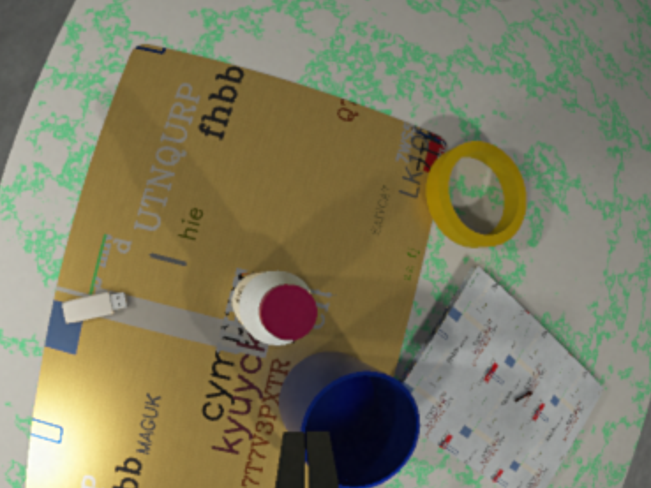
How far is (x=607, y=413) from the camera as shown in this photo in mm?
465

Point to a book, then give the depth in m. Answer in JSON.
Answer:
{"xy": [487, 383], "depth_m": 0.411}

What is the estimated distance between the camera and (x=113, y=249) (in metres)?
0.348

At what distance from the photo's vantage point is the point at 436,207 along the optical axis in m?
0.402

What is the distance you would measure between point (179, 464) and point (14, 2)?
134.2 cm

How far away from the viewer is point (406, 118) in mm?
419

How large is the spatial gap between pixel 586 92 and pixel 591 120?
3.5 cm

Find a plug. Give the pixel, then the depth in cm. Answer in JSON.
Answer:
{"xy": [94, 307], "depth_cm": 33.3}

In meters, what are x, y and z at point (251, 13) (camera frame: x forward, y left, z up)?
(0.391, 0.064, 0.211)

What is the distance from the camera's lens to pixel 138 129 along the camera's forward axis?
1.178 ft

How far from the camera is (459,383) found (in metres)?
0.403

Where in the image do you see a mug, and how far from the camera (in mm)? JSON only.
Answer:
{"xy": [351, 416], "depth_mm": 382}

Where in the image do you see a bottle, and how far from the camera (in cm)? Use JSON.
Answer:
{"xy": [277, 307], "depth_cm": 24.3}

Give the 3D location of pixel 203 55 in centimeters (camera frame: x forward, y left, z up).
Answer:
(37.8, 10.2, 16.5)

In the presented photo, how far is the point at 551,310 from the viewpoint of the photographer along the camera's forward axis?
44.8 centimetres

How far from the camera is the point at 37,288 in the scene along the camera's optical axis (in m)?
0.330
